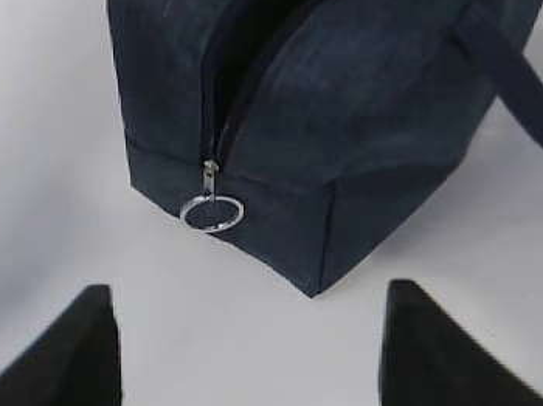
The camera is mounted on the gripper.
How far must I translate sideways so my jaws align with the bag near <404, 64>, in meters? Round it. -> Right by 0.06 meters.
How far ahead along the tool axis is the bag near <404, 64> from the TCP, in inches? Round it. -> About 6 inches.
